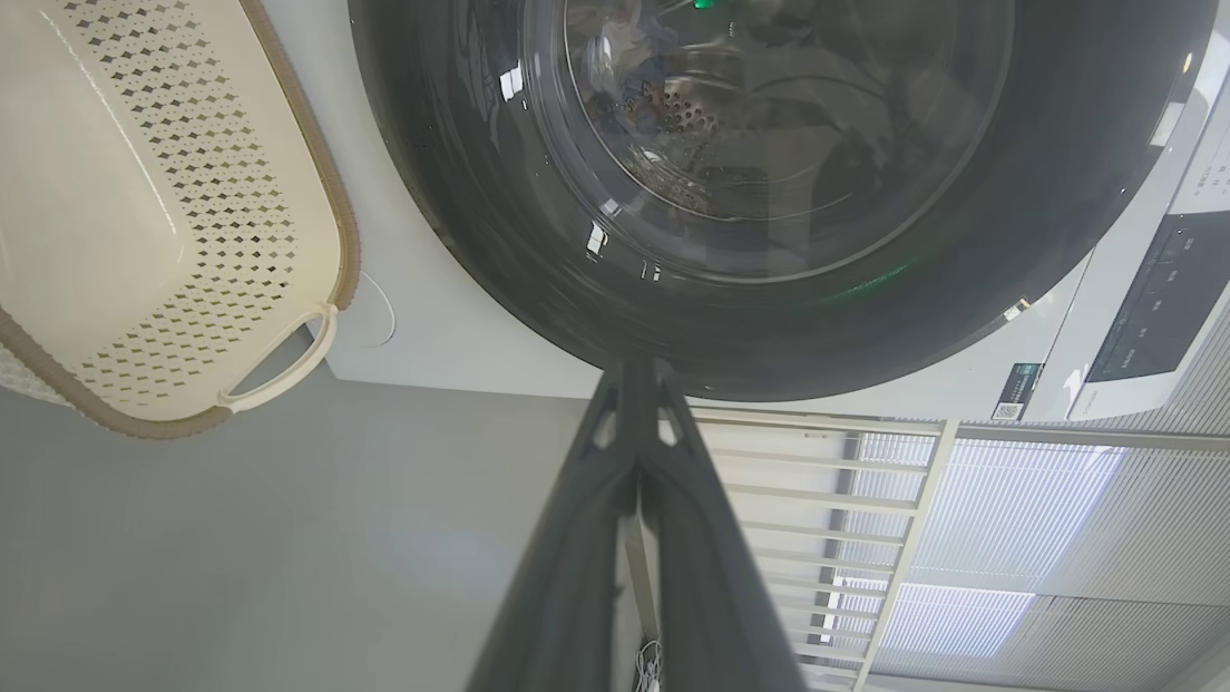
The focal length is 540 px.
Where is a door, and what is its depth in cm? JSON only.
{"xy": [474, 167], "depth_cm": 35.4}
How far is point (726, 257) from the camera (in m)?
0.394
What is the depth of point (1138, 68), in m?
0.266
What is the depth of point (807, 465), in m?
1.571
